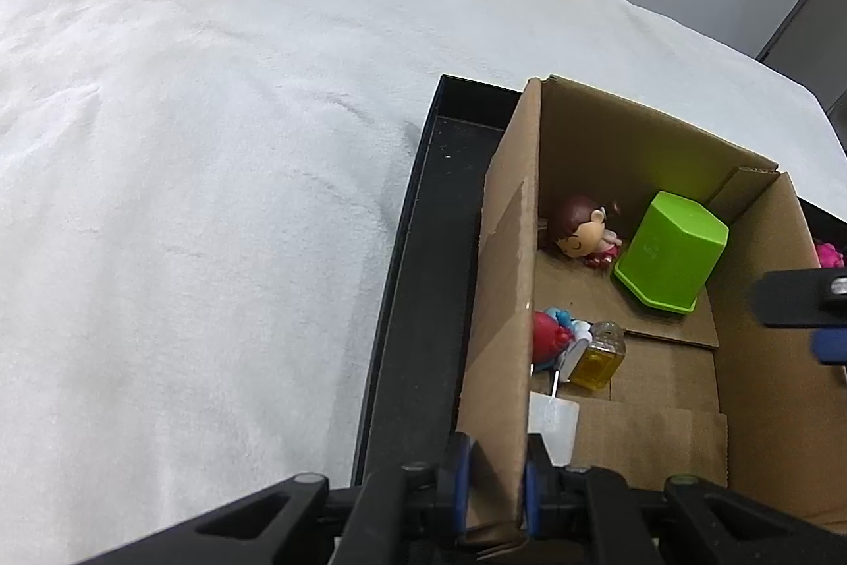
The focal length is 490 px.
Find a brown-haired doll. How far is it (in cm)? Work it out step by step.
Pixel: (577, 229)
Opposite edges: (568, 256), (604, 208)
Apparent span = sqrt((604 - 568)**2 + (256 - 208)**2) = 60 px
Real span ~ 3.1 cm
Distance = focal length * real span / apparent span = 490 * 3.1 / 60 = 25.3 cm
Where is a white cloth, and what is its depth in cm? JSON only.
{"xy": [201, 116], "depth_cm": 25.7}
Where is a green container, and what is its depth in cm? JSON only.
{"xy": [673, 252], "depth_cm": 23.0}
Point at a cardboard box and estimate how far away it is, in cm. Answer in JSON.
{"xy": [717, 395], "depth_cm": 25.5}
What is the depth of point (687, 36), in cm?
50.4
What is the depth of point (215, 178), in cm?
23.7
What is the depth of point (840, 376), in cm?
17.0
